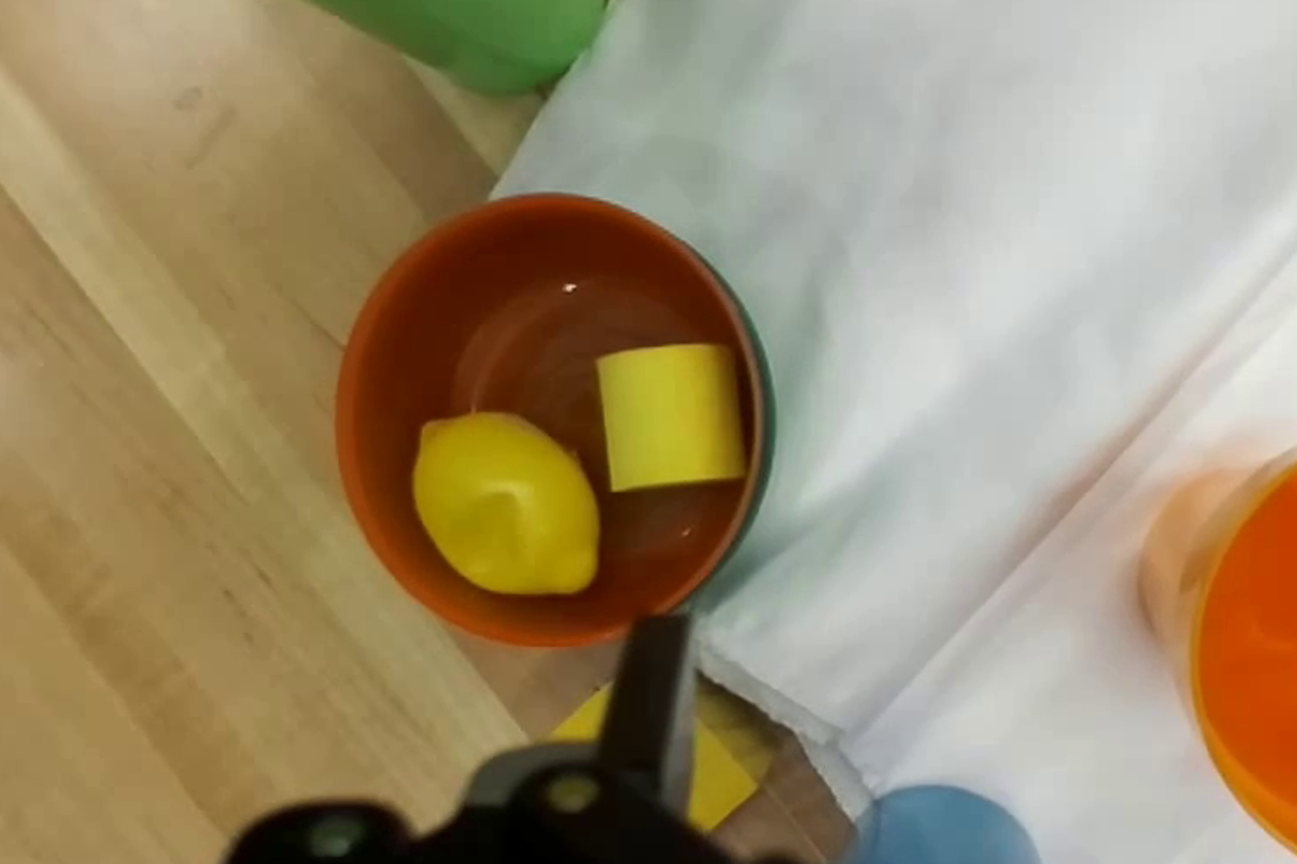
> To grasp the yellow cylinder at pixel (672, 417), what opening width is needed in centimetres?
From the image, the width of the yellow cylinder at pixel (672, 417) is estimated at 3.7 cm.
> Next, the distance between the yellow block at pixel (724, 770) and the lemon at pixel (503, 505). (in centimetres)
The yellow block at pixel (724, 770) and the lemon at pixel (503, 505) are 9.4 cm apart.
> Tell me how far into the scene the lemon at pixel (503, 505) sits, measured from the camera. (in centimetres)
Measured from the camera, the lemon at pixel (503, 505) is 34.4 cm away.
